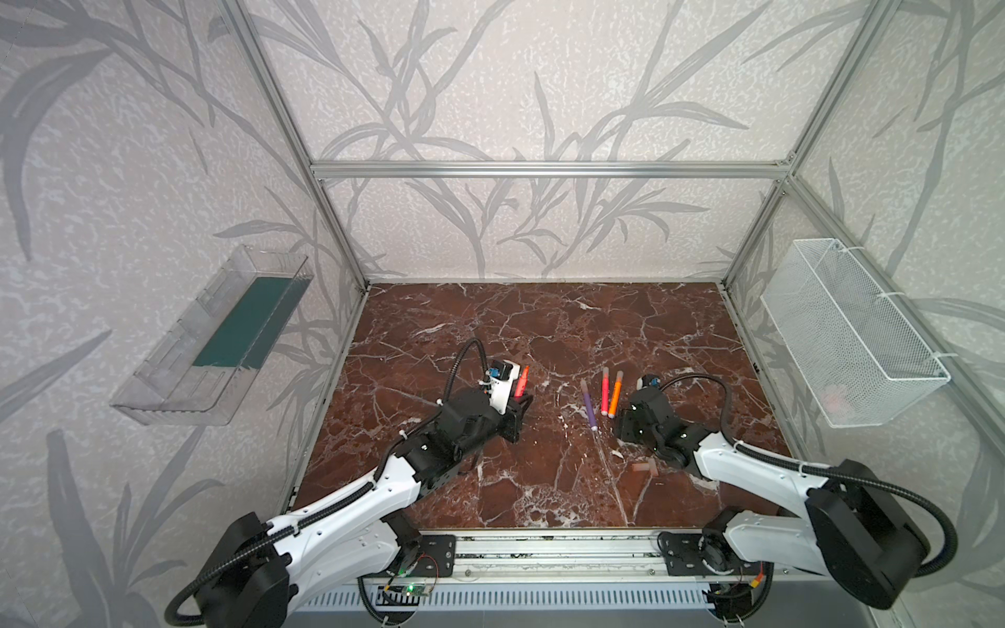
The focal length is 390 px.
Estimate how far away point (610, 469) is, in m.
0.86
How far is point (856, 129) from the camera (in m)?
0.81
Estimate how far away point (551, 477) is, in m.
0.85
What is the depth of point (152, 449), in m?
0.59
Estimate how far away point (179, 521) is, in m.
0.63
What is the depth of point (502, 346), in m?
1.08
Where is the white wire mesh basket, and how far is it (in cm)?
(859, 356), 64.2 cm
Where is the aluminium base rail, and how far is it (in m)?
(515, 556), 0.766 m
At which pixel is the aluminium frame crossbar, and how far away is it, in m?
(527, 170), 0.971 m
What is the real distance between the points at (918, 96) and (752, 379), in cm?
66.0
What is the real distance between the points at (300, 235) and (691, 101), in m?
0.98
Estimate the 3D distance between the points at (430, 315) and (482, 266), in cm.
22.9
